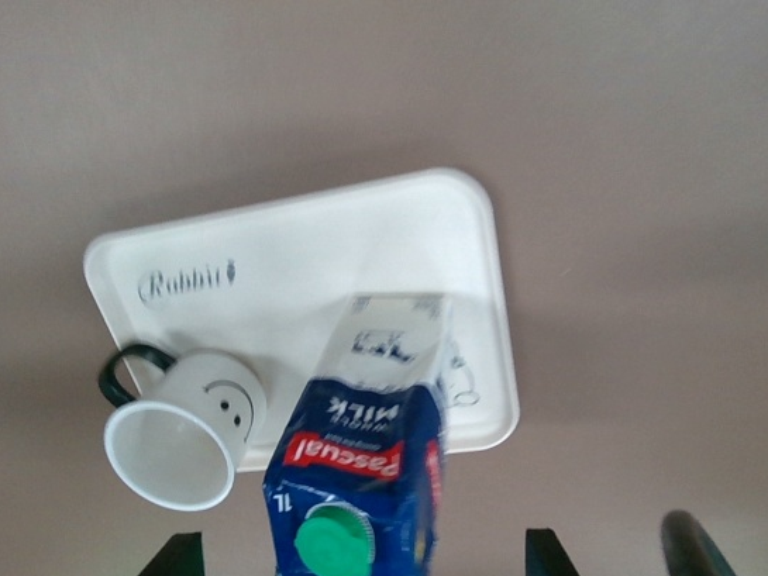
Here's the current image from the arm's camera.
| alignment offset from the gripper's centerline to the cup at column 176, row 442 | left 0.161 meters / down 0.050 meters |
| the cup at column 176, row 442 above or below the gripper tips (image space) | above |
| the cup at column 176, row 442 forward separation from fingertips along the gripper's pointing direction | 0.256 meters |
